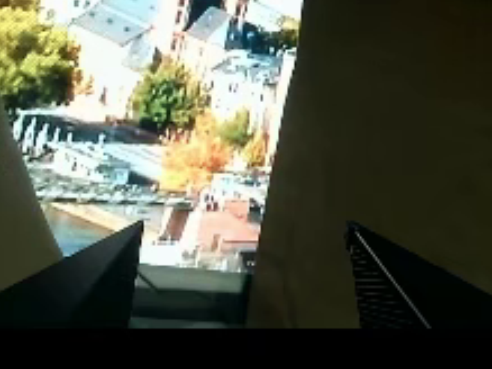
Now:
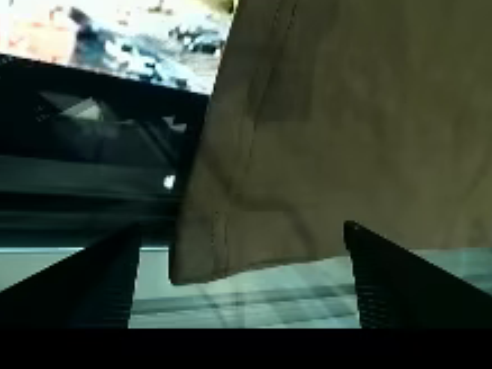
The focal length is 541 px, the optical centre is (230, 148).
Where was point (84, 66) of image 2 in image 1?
[208, 268]
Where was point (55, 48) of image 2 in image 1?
[193, 260]
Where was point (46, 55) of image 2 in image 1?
[189, 264]
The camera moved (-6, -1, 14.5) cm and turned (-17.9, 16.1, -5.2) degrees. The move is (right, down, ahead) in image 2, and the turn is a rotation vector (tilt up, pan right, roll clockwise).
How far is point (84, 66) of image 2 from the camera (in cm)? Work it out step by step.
Match in image 1: (208, 268)
Lens distortion: small
With the camera's turn undone = (208, 268) rotated by (17.9, -16.1, 5.2) degrees = (47, 88)
Shift in x = 47 - 84 = -37 px
Pixels from centre = 47 - 230 = -183 px
Depth = (focal length * move right - pixels from centre * move ahead) / shift = (541 * (-6) - (-183) * 14.5) / (-37) = (-3246 - (-2653.5)) / (-37) = -592.5 / (-37) = 16.0 cm
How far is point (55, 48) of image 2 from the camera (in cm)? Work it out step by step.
Match in image 1: (193, 260)
Lens distortion: small
With the camera's turn undone = (193, 260) rotated by (17.9, -16.1, 5.2) degrees = (31, 79)
Shift in y = 79 - 48 = 31 px
Pixels from centre = 79 - 148 = -69 px
Depth = (focal length * move down - pixels from centre * move ahead) / shift = (541 * (-1) - (-69) * 14.5) / 31 = (-541 - (-1000.5)) / 31 = 459.5 / 31 = 14.8 cm
